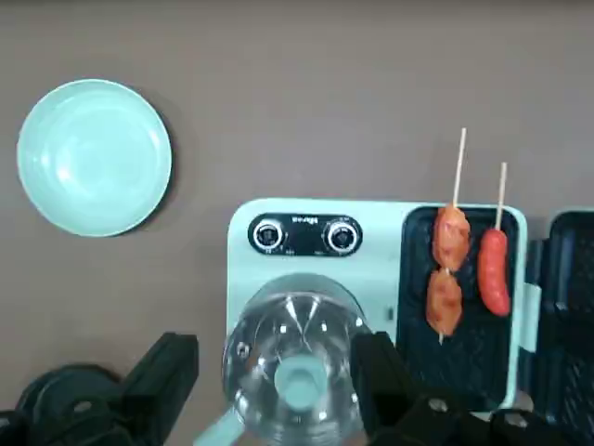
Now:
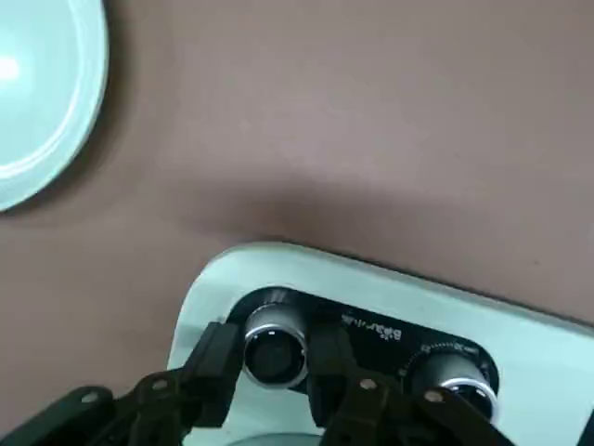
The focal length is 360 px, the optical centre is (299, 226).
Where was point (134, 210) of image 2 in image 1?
[194, 209]
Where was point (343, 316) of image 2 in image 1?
[292, 218]
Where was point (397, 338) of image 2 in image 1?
[316, 222]
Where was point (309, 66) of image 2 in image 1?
[255, 126]
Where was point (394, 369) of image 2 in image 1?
[319, 235]
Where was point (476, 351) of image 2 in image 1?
[348, 219]
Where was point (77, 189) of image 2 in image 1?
[165, 207]
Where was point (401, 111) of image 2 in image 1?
[300, 133]
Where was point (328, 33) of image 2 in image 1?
[260, 110]
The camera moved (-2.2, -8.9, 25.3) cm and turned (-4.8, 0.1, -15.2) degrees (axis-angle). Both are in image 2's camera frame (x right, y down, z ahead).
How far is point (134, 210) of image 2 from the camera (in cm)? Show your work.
Same point in image 1: (194, 209)
Lens distortion: small
With the camera's turn undone = (194, 209) rotated by (4.8, -0.1, 15.2) degrees = (204, 151)
Shift in x = 204 − 134 = 70 px
Pixels from centre = 204 − 299 = -95 px
Depth = (focal length × move right − pixels from centre × move ahead) ÷ shift = (360 × (-2.2) − (-95) × 25.3) ÷ 70 = (-792 − (-2403.5)) ÷ 70 = 1611.5 ÷ 70 = 23.0 cm
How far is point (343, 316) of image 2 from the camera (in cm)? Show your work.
Same point in image 1: (292, 218)
Lens distortion: small
With the camera's turn undone = (292, 218) rotated by (4.8, -0.1, 15.2) degrees = (298, 186)
Shift in y = 186 − 316 = -130 px
Pixels from centre = 186 − 226 = -40 px
Depth = (focal length × move down − pixels from centre × move ahead) ÷ shift = (360 × (-8.9) − (-40) × 25.3) ÷ (-130) = (-3204 − (-1012)) ÷ (-130) = -2192 ÷ (-130) = 16.9 cm
